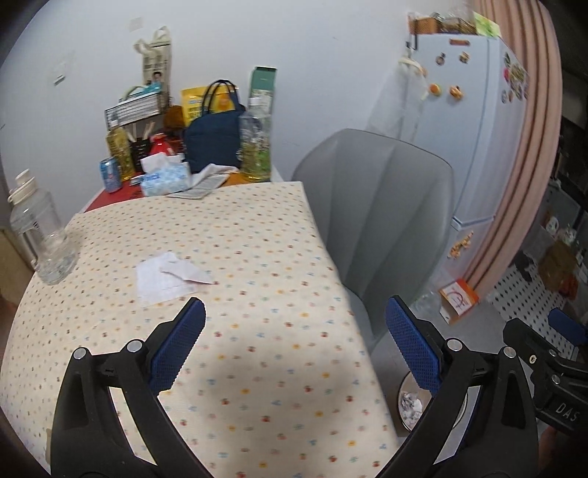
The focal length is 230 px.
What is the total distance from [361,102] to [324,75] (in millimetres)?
235

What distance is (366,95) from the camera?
3.054 feet

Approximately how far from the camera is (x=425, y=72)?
2.411ft

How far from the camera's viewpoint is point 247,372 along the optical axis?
215mm

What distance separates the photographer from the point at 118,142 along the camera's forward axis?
56.7cm

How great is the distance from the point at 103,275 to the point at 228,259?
0.811 feet

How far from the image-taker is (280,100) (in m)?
0.873

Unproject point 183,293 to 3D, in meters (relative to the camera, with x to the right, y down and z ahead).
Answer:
(-0.160, 0.084, 0.296)

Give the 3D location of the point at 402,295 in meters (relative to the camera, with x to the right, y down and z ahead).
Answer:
(0.263, 0.145, 0.492)

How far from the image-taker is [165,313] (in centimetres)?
26.3

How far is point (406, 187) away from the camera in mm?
513

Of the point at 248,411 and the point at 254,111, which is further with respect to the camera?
the point at 254,111

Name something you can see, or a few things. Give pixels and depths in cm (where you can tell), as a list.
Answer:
- clear bottle (40, 239)
- dotted tablecloth (257, 257): 37.0 cm
- flat torn paper scrap (167, 277): 30.8 cm

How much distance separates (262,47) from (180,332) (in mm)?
1047

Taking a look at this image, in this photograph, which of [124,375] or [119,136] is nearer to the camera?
[124,375]

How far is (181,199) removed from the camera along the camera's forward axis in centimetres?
51.6

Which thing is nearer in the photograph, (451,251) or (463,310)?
(451,251)

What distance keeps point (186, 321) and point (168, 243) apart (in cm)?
35.4
